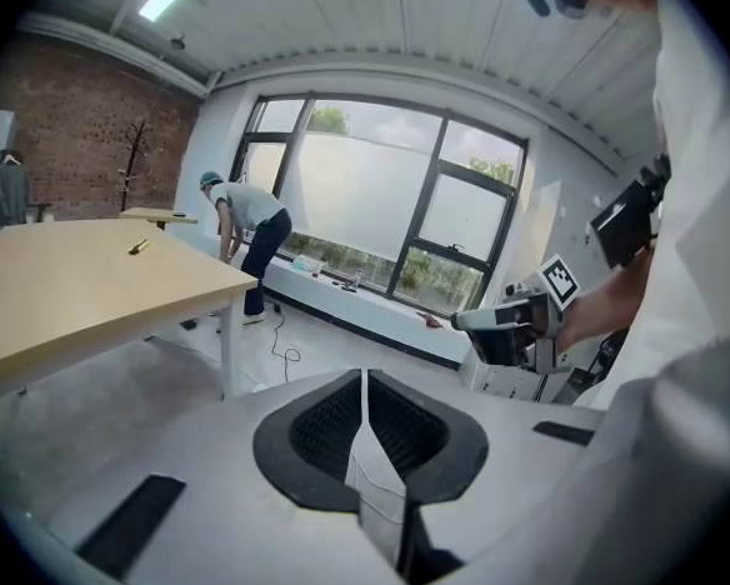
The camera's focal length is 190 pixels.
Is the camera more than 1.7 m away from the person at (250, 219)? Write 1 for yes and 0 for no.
0
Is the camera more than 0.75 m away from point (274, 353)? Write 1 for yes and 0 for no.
1
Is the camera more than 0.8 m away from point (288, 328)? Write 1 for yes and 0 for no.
1
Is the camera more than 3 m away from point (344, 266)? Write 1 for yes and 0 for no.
0
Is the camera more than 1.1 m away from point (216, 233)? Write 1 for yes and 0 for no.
1
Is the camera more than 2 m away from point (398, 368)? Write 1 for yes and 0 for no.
0
